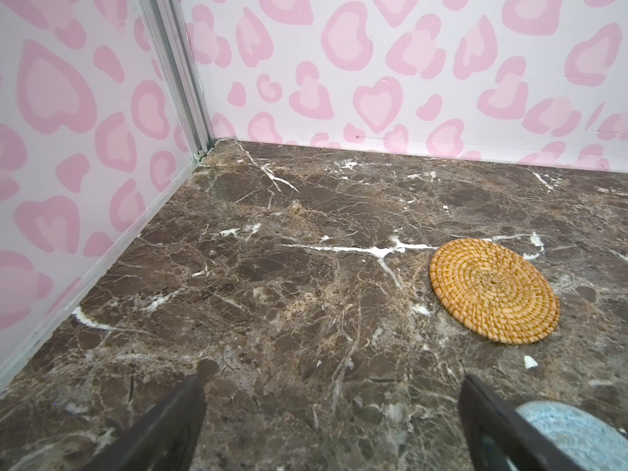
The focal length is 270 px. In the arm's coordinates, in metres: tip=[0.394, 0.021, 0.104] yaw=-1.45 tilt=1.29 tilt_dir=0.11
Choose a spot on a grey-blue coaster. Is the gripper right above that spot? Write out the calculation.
Grey-blue coaster: pixel (594, 445)
Spot straight below the gripper: (323, 454)
Offset right in the picture: about 0.163 m
Offset up in the picture: about 0.002 m
Picture right, in the arm's axes = (cos(yaw), sin(yaw)) = (cos(-1.45), sin(-1.45)) = (0.121, -0.993)
Picture up, in the arm's axes = (-sin(yaw), cos(yaw)) = (0.993, 0.121)
Move = offset right * picture right + offset up * picture up = 0.163 * (0.121, -0.993) + 0.002 * (0.993, 0.121) = (0.022, -0.162) m
New position = tip + move = (0.394, 0.021) + (0.022, -0.162) = (0.416, -0.141) m
Distance to move = sqrt(0.022^2 + (-0.162)^2) = 0.163 m
Lined up (within 0.02 m)? 0.163 >= 0.02, so no
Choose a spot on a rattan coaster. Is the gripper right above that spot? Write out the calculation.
Rattan coaster: pixel (494, 291)
Spot straight below the gripper: (323, 454)
Offset right in the picture: about 0.150 m
Offset up in the picture: about 0.107 m
Picture right, in the arm's axes = (cos(yaw), sin(yaw)) = (cos(-1.45), sin(-1.45)) = (0.121, -0.993)
Picture up, in the arm's axes = (-sin(yaw), cos(yaw)) = (0.993, 0.121)
Move = offset right * picture right + offset up * picture up = 0.150 * (0.121, -0.993) + 0.107 * (0.993, 0.121) = (0.124, -0.136) m
New position = tip + move = (0.394, 0.021) + (0.124, -0.136) = (0.518, -0.115) m
Distance to move = sqrt(0.124^2 + (-0.136)^2) = 0.184 m
Lined up (within 0.02 m)? 0.184 >= 0.02, so no
